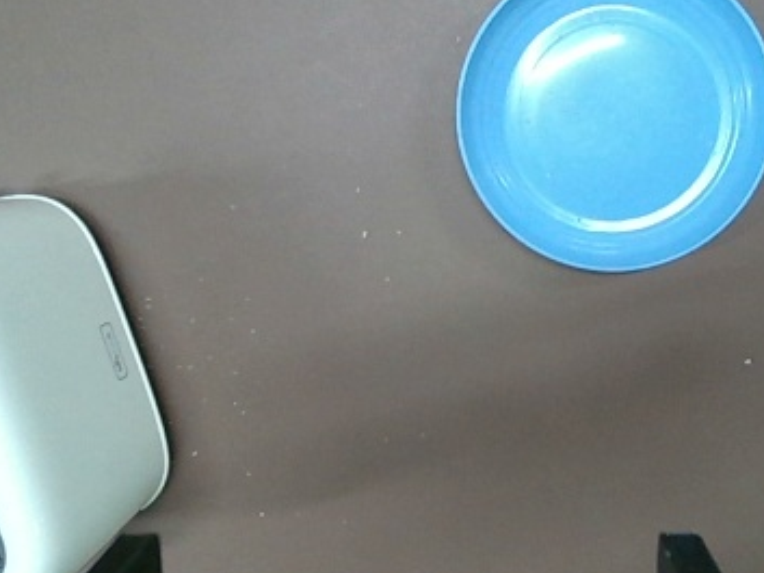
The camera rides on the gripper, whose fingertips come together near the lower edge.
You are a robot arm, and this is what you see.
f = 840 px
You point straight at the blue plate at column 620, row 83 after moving 11 centimetres right and 13 centimetres up.
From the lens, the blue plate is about 54 centimetres away.
